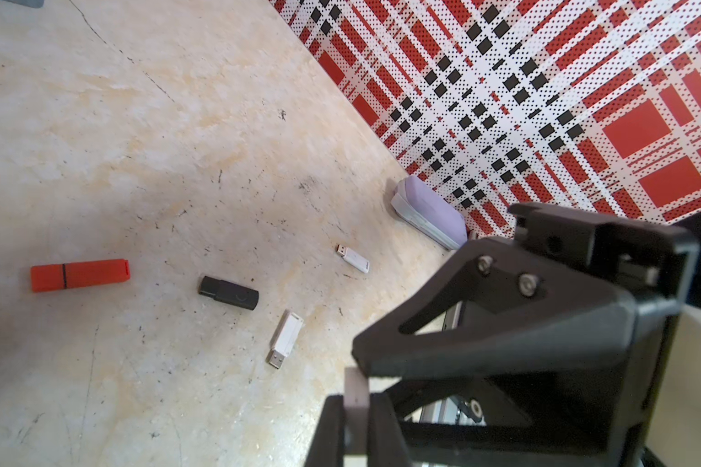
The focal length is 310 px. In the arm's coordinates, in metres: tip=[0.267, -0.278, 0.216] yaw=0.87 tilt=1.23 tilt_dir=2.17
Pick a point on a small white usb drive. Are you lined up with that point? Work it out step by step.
Small white usb drive: at (355, 380)
Spot straight below the gripper: (181, 460)
Offset right in the image ≈ -0.002 m
Offset up in the image ≈ 0.007 m
Image right, in the arm's axes = (cos(yaw), sin(yaw)) = (cos(0.87), sin(0.87)) = (0.645, 0.764)
Image up, in the arm's axes = (-sin(yaw), cos(yaw)) = (-0.764, 0.645)
Move = offset right × image right + offset up × image up = -0.002 × (0.645, 0.764) + 0.007 × (-0.764, 0.645) = (-0.007, 0.003) m
Goal = tip + move = (0.267, -0.278) + (-0.007, 0.003) = (0.260, -0.275) m
Length of the move = √((-0.007)² + 0.003²) = 0.008 m
Lined up (within 0.02 m)? 0.008 < 0.02, so yes
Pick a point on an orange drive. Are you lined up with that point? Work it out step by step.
Orange drive: at (79, 274)
Spot straight below the gripper: (181, 460)
Offset right in the image ≈ -0.108 m
Offset up in the image ≈ 0.101 m
Image right, in the arm's axes = (cos(yaw), sin(yaw)) = (cos(0.87), sin(0.87)) = (0.645, 0.764)
Image up, in the arm's axes = (-sin(yaw), cos(yaw)) = (-0.764, 0.645)
Move = offset right × image right + offset up × image up = -0.108 × (0.645, 0.764) + 0.101 × (-0.764, 0.645) = (-0.147, -0.017) m
Goal = tip + move = (0.267, -0.278) + (-0.147, -0.017) = (0.120, -0.295) m
Length of the move = √((-0.147)² + (-0.017)²) = 0.148 m
Lined up (within 0.02 m)? 0.148 ≥ 0.02, so no
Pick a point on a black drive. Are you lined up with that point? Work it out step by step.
Black drive: at (229, 292)
Spot straight below the gripper: (181, 460)
Offset right in the image ≈ -0.001 m
Offset up in the image ≈ 0.124 m
Image right, in the arm's axes = (cos(yaw), sin(yaw)) = (cos(0.87), sin(0.87)) = (0.645, 0.764)
Image up, in the arm's axes = (-sin(yaw), cos(yaw)) = (-0.764, 0.645)
Move = offset right × image right + offset up × image up = -0.001 × (0.645, 0.764) + 0.124 × (-0.764, 0.645) = (-0.095, 0.079) m
Goal = tip + move = (0.267, -0.278) + (-0.095, 0.079) = (0.172, -0.199) m
Length of the move = √((-0.095)² + 0.079²) = 0.124 m
Lined up (within 0.02 m)? 0.124 ≥ 0.02, so no
